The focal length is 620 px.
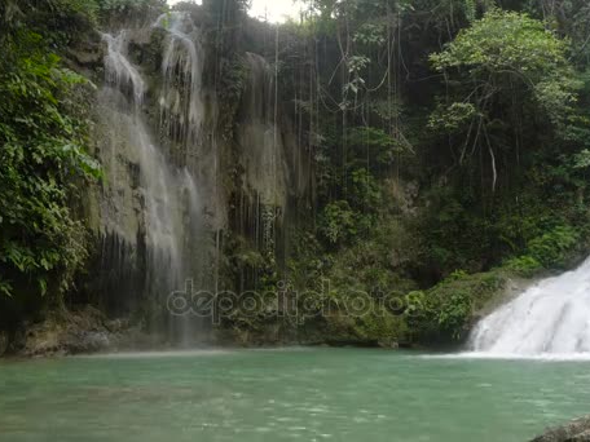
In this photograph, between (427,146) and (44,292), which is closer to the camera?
(44,292)

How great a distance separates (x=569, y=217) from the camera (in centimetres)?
1533

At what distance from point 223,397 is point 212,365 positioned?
3.44 metres

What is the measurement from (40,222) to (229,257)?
20.3 ft

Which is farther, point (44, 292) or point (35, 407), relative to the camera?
point (44, 292)

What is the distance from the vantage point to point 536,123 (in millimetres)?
16781

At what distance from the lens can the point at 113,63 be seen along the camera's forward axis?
13.3 m

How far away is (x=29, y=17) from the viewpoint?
10602mm

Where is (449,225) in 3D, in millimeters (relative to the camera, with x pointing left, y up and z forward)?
(-3978, -116, 15992)

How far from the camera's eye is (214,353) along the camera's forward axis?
11.8 meters

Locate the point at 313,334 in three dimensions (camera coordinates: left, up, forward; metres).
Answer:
(-0.43, -2.60, 14.29)

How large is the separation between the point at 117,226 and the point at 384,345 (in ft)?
20.2

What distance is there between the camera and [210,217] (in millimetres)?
14109

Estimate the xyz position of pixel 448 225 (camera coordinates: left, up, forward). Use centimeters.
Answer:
(-395, -12, 1600)

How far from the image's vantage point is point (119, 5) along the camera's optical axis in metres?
14.9

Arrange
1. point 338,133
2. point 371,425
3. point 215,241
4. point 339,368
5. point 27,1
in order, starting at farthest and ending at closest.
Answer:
1. point 338,133
2. point 215,241
3. point 27,1
4. point 339,368
5. point 371,425

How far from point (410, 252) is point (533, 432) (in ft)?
38.9

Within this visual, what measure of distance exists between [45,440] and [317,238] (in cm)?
1220

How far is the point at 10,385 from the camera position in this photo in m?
6.24

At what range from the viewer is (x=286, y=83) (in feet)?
54.7

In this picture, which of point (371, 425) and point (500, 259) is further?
point (500, 259)

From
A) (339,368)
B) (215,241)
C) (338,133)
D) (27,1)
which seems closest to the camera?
(339,368)

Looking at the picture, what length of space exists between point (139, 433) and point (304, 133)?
1316 cm
